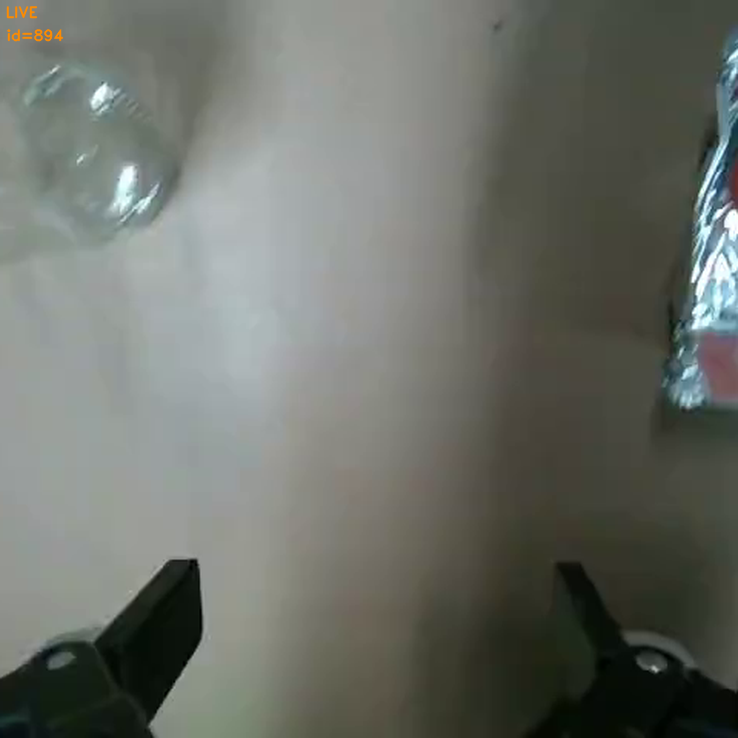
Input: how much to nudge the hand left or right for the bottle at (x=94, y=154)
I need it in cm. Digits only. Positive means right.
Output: -14.8
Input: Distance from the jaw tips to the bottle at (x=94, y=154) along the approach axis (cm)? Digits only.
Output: 14.8
